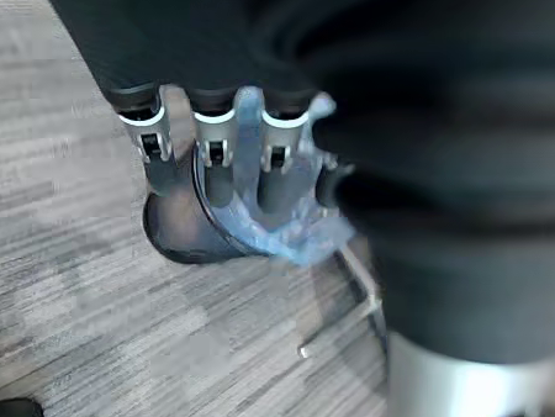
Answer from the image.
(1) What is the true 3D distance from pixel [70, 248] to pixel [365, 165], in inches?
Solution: 24.5 in.
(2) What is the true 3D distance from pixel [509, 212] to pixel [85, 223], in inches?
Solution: 25.6 in.
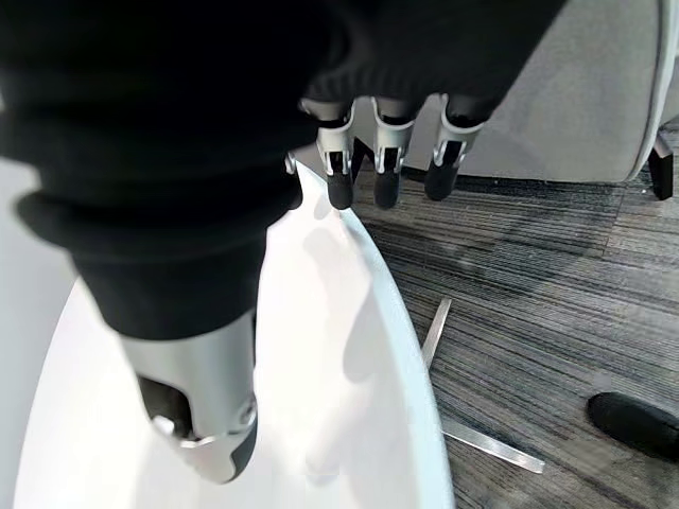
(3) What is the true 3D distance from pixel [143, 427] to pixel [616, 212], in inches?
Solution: 29.3 in.
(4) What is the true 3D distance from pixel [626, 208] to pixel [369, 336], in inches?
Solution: 25.6 in.
